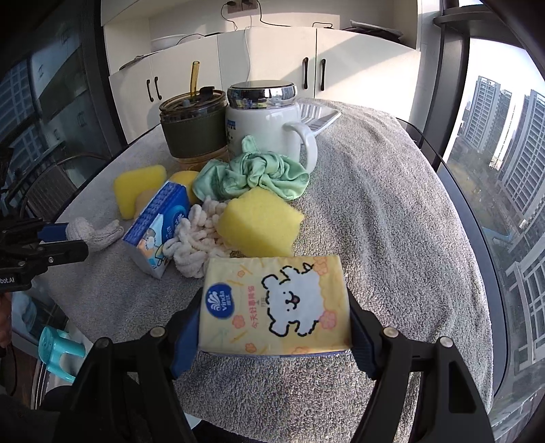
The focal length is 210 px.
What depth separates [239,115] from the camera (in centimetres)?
18.4

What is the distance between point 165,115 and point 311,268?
0.745 feet

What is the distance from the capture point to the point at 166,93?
0.740 m

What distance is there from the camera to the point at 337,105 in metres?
0.536

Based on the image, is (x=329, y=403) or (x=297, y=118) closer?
(x=329, y=403)

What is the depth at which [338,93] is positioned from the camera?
2.017ft

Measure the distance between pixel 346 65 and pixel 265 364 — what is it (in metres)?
0.840

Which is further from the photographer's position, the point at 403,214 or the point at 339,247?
the point at 403,214

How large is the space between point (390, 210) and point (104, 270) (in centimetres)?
33.7

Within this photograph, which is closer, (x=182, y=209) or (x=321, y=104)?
(x=182, y=209)

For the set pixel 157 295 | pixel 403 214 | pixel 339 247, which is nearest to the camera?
pixel 157 295

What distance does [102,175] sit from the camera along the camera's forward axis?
31.8 cm

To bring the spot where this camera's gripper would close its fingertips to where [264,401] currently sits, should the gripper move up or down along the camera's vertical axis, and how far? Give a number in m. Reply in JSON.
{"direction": "down", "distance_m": 0.074}

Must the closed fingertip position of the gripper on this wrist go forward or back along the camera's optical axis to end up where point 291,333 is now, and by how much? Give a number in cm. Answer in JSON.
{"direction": "back", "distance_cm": 4.2}

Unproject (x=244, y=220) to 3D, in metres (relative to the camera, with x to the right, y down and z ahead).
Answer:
(-0.020, -0.011, 0.149)

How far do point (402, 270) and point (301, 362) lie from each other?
4.78 inches

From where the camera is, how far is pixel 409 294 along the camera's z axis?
151 mm

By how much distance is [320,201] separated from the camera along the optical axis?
0.758 ft

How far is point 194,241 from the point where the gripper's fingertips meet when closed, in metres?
0.077

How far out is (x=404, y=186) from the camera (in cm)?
25.3

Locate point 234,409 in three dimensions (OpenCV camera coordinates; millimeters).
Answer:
(-26, 116, 103)

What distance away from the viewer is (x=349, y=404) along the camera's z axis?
0.330 ft

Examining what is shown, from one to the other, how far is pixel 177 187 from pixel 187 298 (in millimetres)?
97

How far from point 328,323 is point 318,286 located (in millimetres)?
19

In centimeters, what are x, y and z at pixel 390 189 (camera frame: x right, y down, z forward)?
(15.9, -6.4, 24.7)

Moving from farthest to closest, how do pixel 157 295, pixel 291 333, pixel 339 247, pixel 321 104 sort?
pixel 321 104 → pixel 339 247 → pixel 157 295 → pixel 291 333

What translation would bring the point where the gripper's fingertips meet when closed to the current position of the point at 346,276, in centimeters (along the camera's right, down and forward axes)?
(6.1, -0.3, 3.6)
